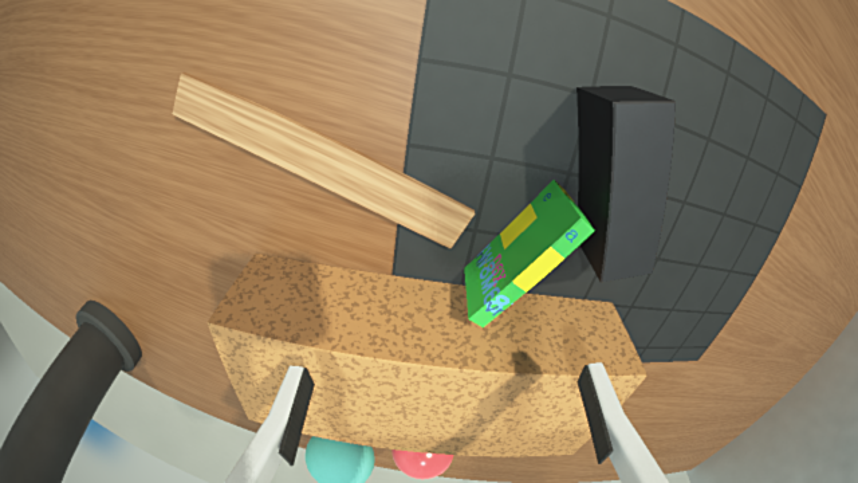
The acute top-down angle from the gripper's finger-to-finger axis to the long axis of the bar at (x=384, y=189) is 31 deg.
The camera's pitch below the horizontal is 58 deg.
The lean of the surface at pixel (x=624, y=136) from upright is 90 deg.
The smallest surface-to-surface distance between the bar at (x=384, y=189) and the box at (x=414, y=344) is 2.6 centimetres.
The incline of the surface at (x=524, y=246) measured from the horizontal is 90 deg.
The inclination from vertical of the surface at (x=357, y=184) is 90 deg.
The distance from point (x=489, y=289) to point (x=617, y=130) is 9.0 centimetres.
